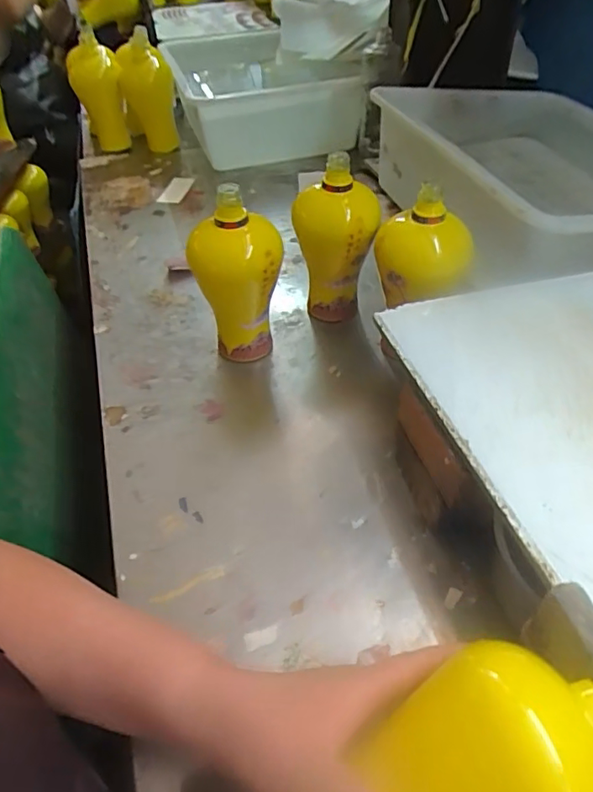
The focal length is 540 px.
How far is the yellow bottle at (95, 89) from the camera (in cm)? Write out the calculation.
Opposite edges: (80, 30), (130, 148)
True size ≈ 24.0 cm
Size in the image = √((130 - 80)² + (148 - 30)²) = 128 px
Depth = focal length · true size / size in the image = 540 · 24.0 / 128 = 101.2 cm
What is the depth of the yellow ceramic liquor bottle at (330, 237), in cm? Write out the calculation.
Opposite edges: (327, 157), (354, 310)
True size ≈ 19.6 cm
Size in the image = √((354 - 327)² + (310 - 157)²) = 155 px
Depth = focal length · true size / size in the image = 540 · 19.6 / 155 = 68.3 cm
